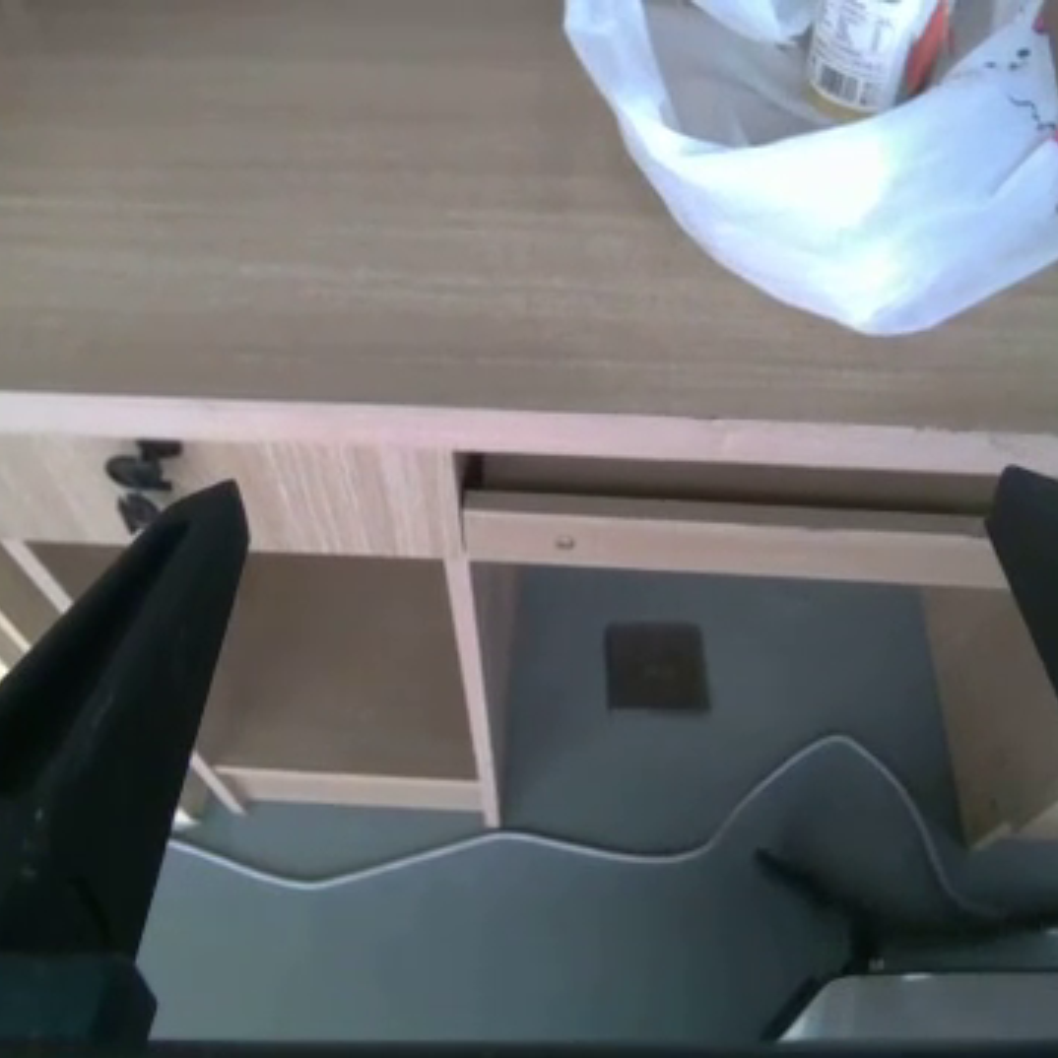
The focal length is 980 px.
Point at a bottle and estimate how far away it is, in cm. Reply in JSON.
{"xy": [888, 69], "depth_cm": 48.4}
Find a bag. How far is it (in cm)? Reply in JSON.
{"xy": [888, 217], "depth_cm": 38.2}
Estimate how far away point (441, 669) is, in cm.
100.9
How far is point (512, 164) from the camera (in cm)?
50.4
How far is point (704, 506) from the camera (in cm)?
50.2
